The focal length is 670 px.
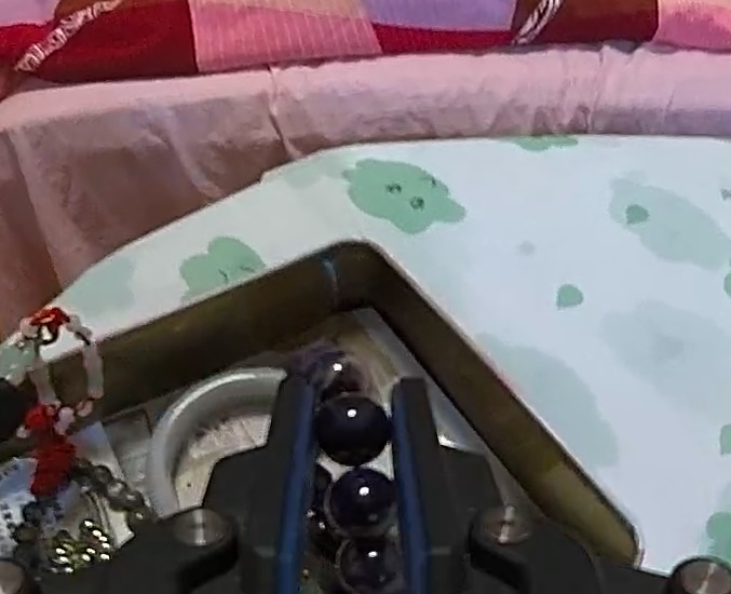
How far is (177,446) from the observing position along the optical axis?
21.4cm

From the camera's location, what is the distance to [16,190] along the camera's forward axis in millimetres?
742

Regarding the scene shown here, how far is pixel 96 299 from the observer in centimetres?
26.9

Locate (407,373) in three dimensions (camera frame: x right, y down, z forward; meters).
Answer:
(0.015, 0.028, 0.240)

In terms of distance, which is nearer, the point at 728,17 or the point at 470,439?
the point at 470,439

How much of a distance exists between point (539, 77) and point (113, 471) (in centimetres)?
63.4

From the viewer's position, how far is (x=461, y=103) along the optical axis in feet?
2.263

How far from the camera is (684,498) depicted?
0.663 feet

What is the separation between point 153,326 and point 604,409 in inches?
6.31

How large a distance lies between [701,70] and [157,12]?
25.78 inches

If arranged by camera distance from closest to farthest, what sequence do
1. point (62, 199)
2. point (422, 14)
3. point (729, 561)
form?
1. point (729, 561)
2. point (422, 14)
3. point (62, 199)

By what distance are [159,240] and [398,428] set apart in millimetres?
217

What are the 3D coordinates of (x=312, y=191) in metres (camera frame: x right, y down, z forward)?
(-0.025, -0.050, 0.312)

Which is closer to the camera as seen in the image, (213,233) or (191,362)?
(191,362)

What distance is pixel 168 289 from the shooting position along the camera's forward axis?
27.0cm

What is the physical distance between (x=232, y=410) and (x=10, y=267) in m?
0.734

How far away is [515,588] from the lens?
7.5cm

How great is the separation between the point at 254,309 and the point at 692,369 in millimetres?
168

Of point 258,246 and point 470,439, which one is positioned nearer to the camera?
point 470,439

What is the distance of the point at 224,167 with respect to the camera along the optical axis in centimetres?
72.5

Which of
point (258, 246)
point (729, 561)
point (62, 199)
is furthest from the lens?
point (62, 199)

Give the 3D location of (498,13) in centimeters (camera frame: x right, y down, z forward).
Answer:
(15.3, -31.7, 68.9)

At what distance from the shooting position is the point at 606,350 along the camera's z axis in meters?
0.247
